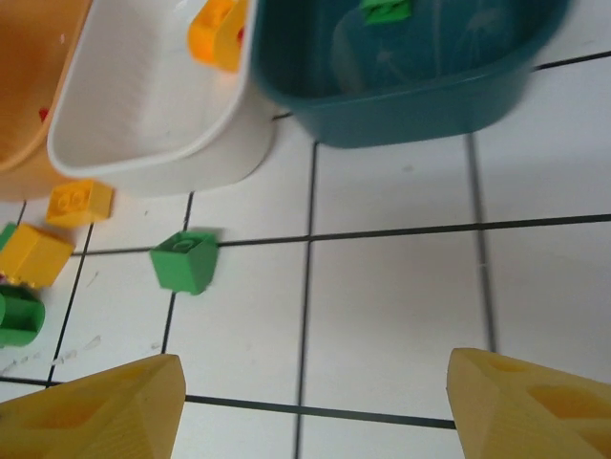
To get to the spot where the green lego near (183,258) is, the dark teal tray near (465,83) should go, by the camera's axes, 14.7 cm left, 8.3 cm down and 6.4 cm forward.
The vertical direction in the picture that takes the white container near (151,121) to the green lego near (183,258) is down.
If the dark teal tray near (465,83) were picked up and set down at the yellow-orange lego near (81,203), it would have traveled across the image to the left.
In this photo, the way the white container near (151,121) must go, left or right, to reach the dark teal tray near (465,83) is right.
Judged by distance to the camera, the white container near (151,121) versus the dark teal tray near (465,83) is farther.
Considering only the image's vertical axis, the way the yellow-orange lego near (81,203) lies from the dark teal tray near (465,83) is down.
